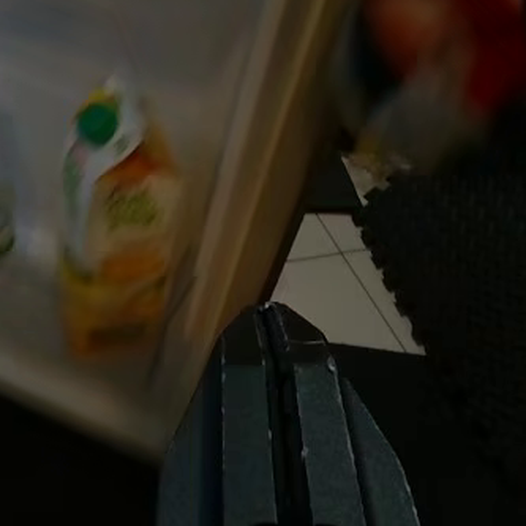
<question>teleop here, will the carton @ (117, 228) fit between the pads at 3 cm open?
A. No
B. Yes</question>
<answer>A.</answer>
